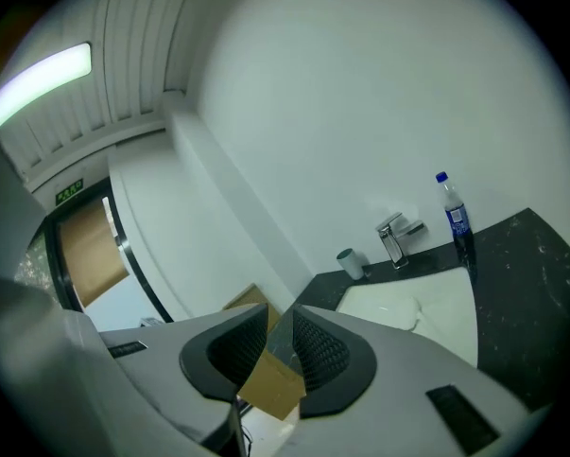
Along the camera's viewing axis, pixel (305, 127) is 56.3 cm out.
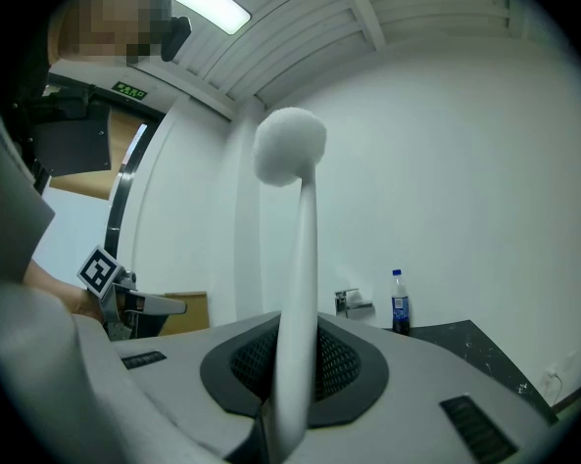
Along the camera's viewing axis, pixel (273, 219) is 101.2 cm out.
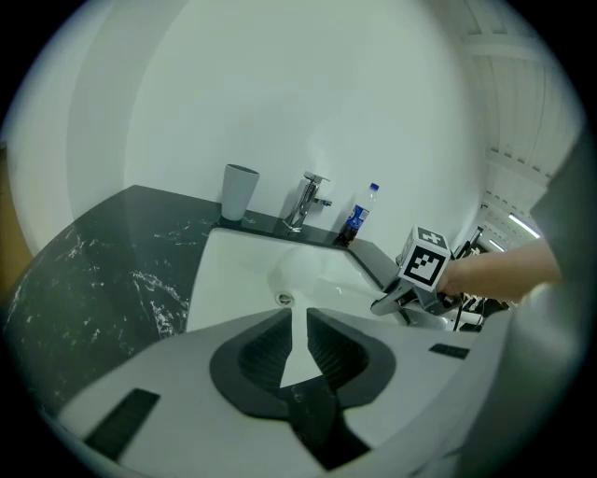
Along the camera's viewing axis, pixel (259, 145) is 33.9 cm out.
